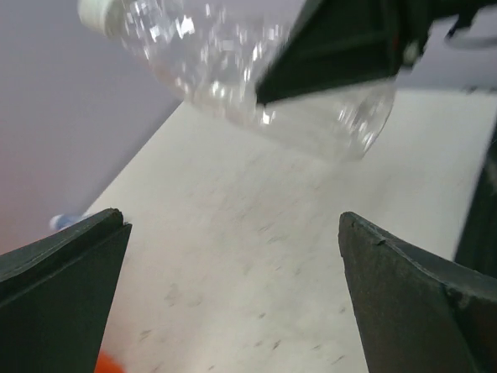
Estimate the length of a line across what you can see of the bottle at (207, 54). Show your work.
True size ≈ 20.6 cm
Edge pixels: (79, 3), (383, 124)
Size in the image = sqrt((383 - 79)^2 + (124 - 3)^2) = 327 px
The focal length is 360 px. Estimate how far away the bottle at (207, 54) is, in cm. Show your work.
Depth = focal length * true size / size in the image = 360 * 20.6 / 327 = 22.7 cm
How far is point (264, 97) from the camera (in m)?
0.218
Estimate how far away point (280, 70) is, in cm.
21.3
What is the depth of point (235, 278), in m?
0.549
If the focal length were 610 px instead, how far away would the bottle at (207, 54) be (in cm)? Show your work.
Depth = focal length * true size / size in the image = 610 * 20.6 / 327 = 38.4 cm
